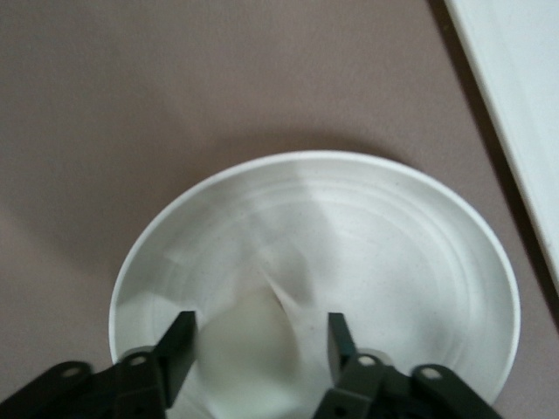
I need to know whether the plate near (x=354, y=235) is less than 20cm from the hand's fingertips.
yes

